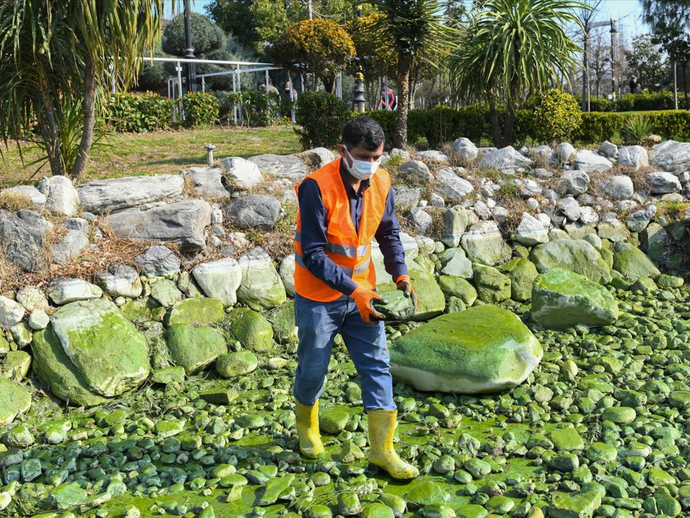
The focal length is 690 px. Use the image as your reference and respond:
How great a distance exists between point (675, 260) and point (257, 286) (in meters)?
5.00

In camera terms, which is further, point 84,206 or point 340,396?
point 84,206

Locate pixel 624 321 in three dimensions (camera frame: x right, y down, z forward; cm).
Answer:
(256, 57, 632)

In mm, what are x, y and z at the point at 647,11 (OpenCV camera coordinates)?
(8384, -6838, 19096)

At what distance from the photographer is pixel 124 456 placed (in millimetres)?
4069

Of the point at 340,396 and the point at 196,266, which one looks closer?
the point at 340,396

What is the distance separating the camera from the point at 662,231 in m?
8.36

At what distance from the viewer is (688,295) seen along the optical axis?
23.5 ft

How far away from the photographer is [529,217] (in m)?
7.93

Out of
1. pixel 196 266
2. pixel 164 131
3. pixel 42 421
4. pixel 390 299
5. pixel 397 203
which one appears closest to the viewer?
pixel 390 299

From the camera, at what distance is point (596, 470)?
3.74m

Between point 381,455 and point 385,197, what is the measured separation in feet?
4.54

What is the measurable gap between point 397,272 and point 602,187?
586cm

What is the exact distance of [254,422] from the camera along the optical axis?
447 centimetres

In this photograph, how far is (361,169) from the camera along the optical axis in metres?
3.48

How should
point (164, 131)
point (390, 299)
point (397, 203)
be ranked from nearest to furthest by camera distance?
1. point (390, 299)
2. point (397, 203)
3. point (164, 131)

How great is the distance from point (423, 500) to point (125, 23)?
18.2ft

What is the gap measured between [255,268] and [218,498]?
9.95 feet

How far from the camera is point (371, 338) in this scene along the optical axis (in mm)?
3635

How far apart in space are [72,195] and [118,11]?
80.2 inches

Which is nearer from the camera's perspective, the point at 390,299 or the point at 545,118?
the point at 390,299

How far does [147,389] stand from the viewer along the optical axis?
5134mm

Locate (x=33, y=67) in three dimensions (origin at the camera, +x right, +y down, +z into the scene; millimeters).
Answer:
(-3161, -1942, 7074)
